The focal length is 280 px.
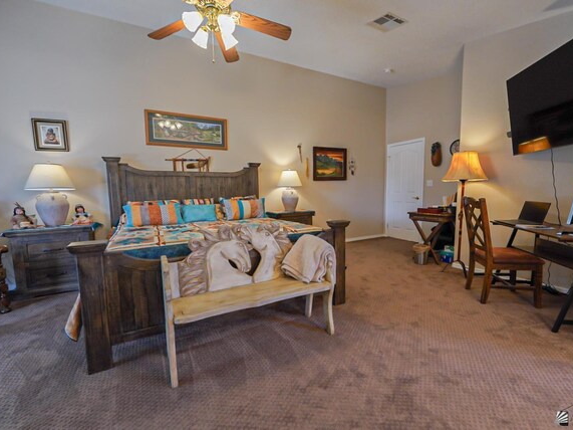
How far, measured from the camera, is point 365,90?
5571 millimetres

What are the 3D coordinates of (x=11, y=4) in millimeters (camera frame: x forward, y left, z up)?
(3067, 2932, 2246)

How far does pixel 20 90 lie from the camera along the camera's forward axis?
124 inches

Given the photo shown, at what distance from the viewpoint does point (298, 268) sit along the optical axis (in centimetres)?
217

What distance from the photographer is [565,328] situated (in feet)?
7.29

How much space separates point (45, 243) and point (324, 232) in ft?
9.66

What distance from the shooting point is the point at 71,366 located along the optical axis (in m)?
1.88

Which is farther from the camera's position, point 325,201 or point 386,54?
point 325,201

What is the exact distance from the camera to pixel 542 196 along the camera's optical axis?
3134 millimetres

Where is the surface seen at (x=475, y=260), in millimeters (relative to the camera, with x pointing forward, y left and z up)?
(2924, -2012, -486)

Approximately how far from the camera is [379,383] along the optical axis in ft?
5.39

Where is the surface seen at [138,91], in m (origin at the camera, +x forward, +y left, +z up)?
(3.68, 1.91, 1.60)

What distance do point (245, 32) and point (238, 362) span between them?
12.5 feet

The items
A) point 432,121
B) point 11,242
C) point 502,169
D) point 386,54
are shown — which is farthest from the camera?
point 432,121

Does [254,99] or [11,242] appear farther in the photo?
[254,99]

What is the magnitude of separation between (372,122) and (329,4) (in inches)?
120

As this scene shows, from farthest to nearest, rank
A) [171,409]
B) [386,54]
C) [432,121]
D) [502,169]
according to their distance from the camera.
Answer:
1. [432,121]
2. [386,54]
3. [502,169]
4. [171,409]

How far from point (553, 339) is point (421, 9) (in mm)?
3436

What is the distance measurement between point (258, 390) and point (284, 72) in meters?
4.56

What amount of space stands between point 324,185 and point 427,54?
2598 mm

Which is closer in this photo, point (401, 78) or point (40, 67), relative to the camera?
point (40, 67)

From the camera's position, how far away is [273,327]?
235 centimetres

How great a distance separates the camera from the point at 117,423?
1.42 meters
